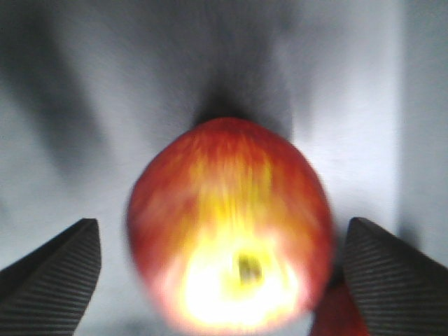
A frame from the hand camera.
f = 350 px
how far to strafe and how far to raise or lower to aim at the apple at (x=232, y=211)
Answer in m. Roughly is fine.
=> right: 0.00, up: 0.02
